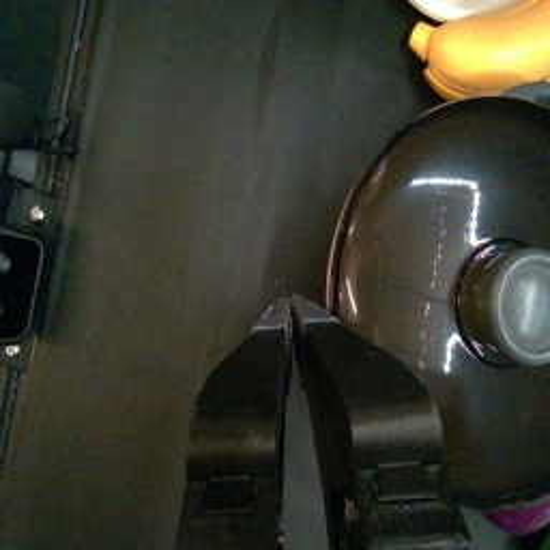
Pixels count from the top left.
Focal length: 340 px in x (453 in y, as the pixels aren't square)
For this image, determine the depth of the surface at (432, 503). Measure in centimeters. around 7 cm
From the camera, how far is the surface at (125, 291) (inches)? around 8 in
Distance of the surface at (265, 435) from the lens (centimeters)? around 7 cm
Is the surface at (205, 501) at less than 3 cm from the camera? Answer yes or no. no
